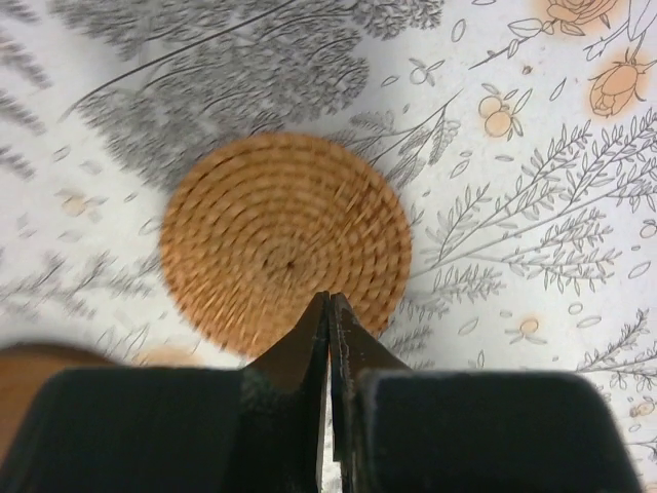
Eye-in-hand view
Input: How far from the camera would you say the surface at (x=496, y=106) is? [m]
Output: 0.153 meters
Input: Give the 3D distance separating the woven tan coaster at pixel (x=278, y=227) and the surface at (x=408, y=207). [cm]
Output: 5.4 centimeters
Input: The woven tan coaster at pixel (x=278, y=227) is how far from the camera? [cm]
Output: 16.5 centimeters
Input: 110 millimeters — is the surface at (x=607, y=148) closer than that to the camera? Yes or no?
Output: no
